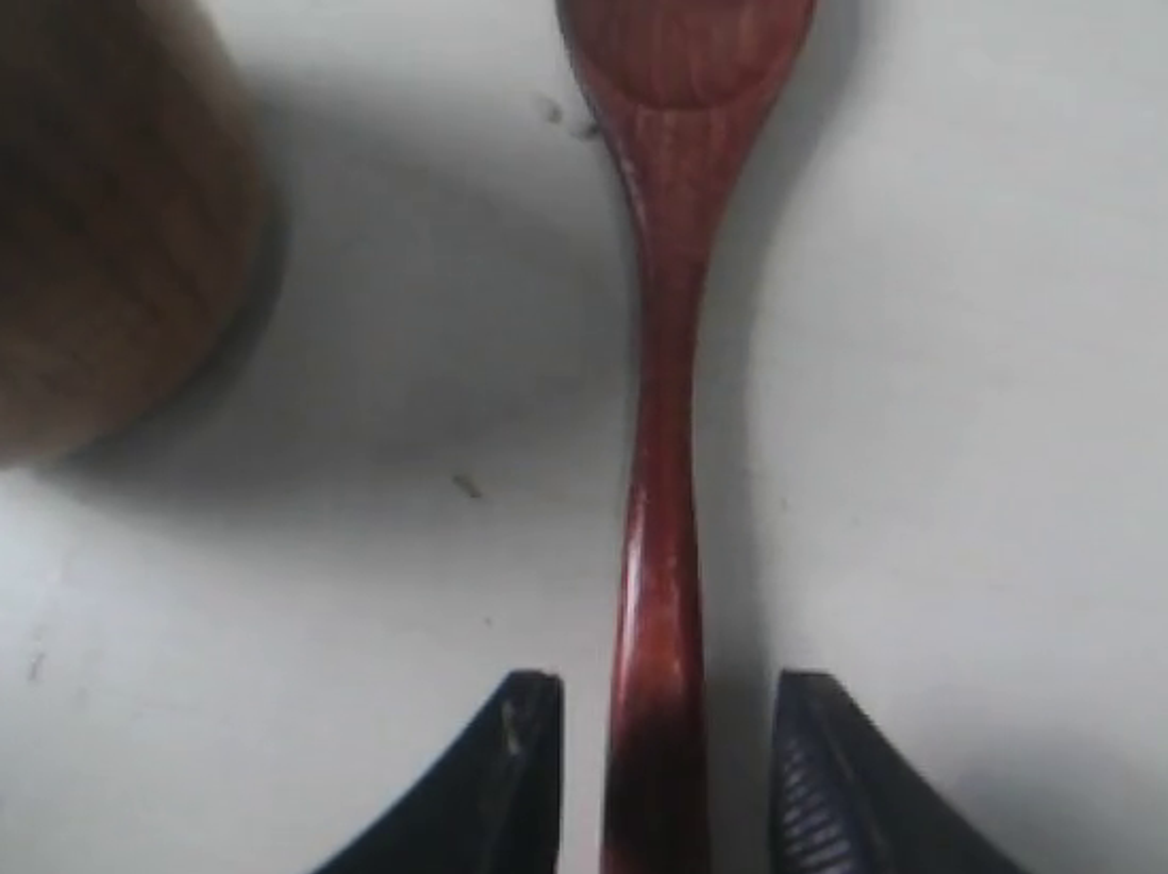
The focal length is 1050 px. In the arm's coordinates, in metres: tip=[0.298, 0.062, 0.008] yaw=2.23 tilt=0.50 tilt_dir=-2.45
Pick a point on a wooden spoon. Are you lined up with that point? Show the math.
Wooden spoon: at (683, 75)
Where the gripper would land: (673, 729)
Error right in the image ~ 0.000 m
Error up in the image ~ 0.093 m
Image right, in the arm's axes = (cos(yaw), sin(yaw)) = (cos(2.23), sin(2.23)) = (-0.612, 0.790)
Image up, in the arm's axes = (-sin(yaw), cos(yaw)) = (-0.790, -0.612)
Move = error right * image right + error up * image up = 0.000 * (-0.612, 0.790) + 0.093 * (-0.790, -0.612) = (-0.073, -0.057) m
New position = tip + move = (0.298, 0.062) + (-0.073, -0.057) = (0.225, 0.005) m
Length of the move = sqrt((-0.073)**2 + (-0.057)**2) = 0.093 m
Lined up (within 0.02 m)? 0.093 >= 0.02, so no
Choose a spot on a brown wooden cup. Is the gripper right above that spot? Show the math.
Brown wooden cup: at (135, 203)
Where the gripper would land: (673, 729)
Error right in the image ~ -0.058 m
Error up in the image ~ 0.056 m
Image right, in the arm's axes = (cos(yaw), sin(yaw)) = (cos(2.23), sin(2.23)) = (-0.612, 0.790)
Image up, in the arm's axes = (-sin(yaw), cos(yaw)) = (-0.790, -0.612)
Move = error right * image right + error up * image up = -0.058 * (-0.612, 0.790) + 0.056 * (-0.790, -0.612) = (-0.009, -0.080) m
New position = tip + move = (0.298, 0.062) + (-0.009, -0.080) = (0.289, -0.018) m
Length of the move = sqrt((-0.009)**2 + (-0.080)**2) = 0.081 m
Lined up (within 0.02 m)? 0.081 >= 0.02, so no
